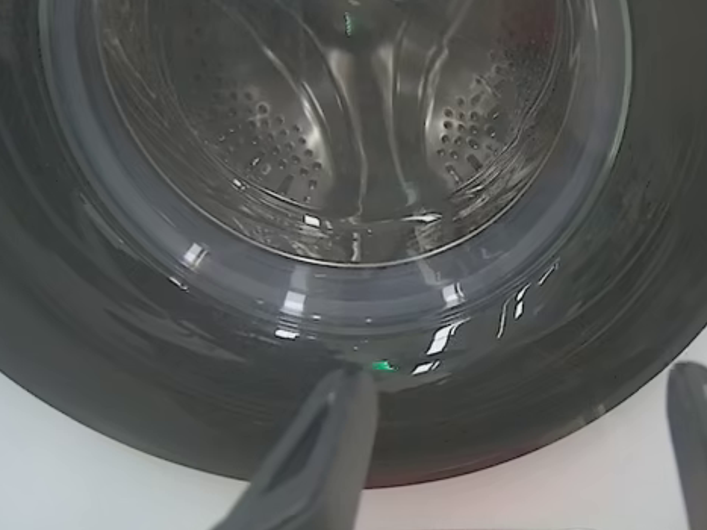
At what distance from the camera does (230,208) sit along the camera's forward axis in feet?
1.673

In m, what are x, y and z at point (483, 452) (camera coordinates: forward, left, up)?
(0.480, -0.087, -0.126)

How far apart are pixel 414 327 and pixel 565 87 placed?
0.183m

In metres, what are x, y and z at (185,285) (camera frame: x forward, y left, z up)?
(0.487, 0.099, -0.014)

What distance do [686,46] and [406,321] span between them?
245 millimetres

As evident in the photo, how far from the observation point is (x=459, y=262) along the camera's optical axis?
0.501 metres

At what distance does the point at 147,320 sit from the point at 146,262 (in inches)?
1.36

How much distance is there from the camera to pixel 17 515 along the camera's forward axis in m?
0.556

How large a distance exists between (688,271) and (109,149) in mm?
348

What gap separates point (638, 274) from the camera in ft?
1.408

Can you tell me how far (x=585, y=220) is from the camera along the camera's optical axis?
45.1cm

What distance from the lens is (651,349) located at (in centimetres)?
44.2

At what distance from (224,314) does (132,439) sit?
0.094 m

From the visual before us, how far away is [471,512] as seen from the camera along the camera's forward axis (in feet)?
1.846

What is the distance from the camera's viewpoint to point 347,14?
0.452 meters

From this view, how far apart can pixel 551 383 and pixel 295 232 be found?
0.197 metres

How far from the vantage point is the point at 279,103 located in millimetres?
483

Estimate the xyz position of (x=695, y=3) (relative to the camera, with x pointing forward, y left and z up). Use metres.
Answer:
(0.367, -0.177, 0.138)
